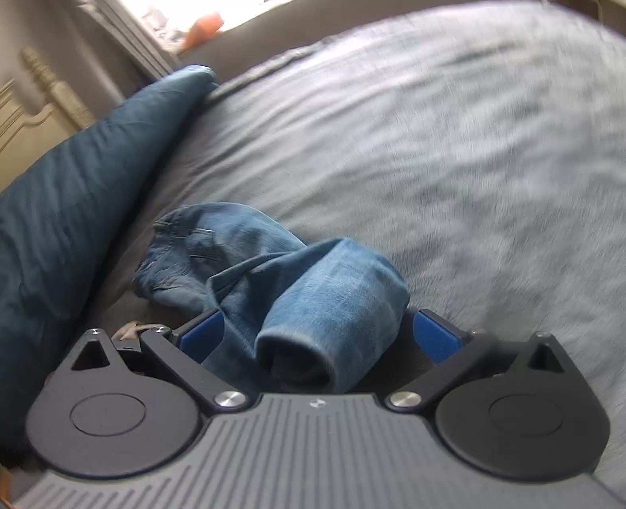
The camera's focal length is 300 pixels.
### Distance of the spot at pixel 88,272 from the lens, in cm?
About 42.8 centimetres.

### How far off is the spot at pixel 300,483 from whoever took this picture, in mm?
About 39 millimetres.

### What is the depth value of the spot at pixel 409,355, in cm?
About 20.1 centimetres.

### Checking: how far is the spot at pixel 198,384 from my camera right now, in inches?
About 2.6 inches.

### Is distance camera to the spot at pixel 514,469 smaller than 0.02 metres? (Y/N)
N.

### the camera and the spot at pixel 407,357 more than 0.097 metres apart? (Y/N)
Y.

